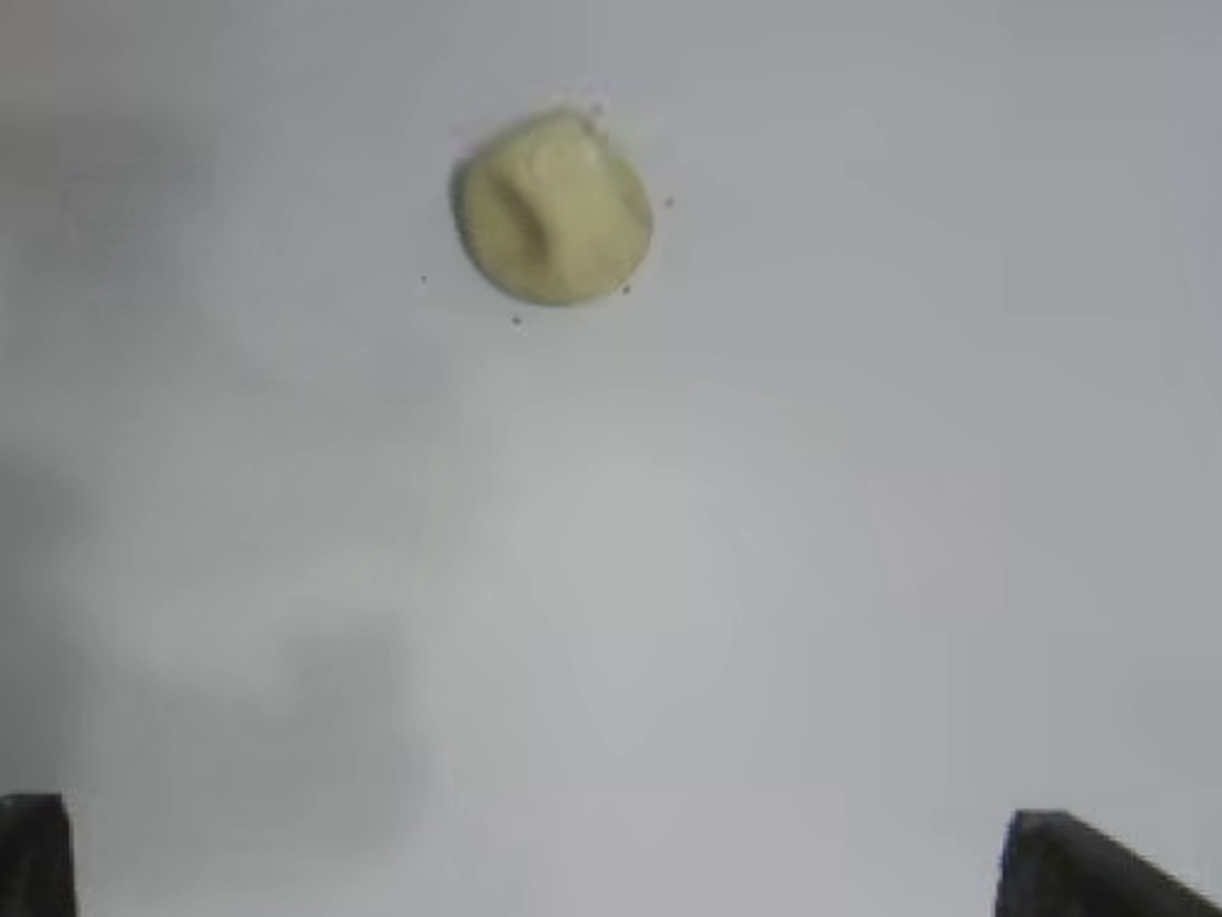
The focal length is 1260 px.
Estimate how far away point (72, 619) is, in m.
0.376
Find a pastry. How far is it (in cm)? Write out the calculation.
Location: (553, 210)
Opposite edges: (470, 256), (637, 172)
Size in pixels = √((637 - 470)² + (256 - 172)²) = 187 px
Real size ≈ 6.0 cm
Depth = focal length · real size / size in pixels = 1260 · 6.0 / 187 = 40.4 cm
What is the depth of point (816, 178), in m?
0.412
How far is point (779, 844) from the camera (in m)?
0.358
